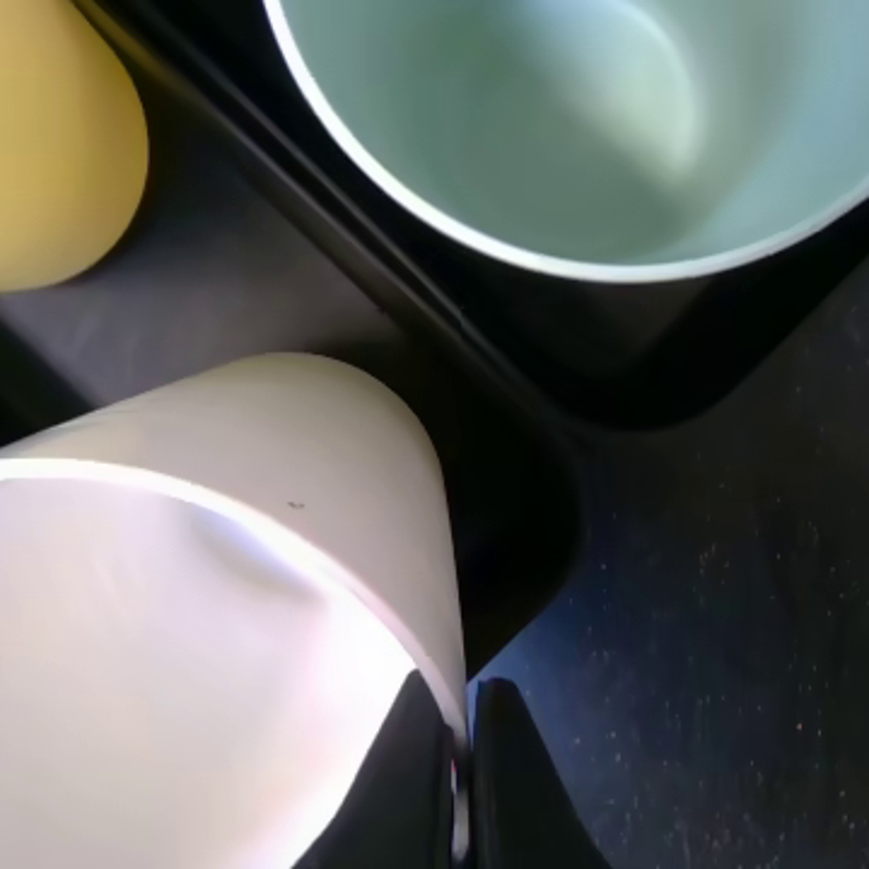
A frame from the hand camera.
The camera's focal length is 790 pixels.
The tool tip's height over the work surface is three inches.
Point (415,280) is zero inches above the work surface.
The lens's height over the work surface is six inches.
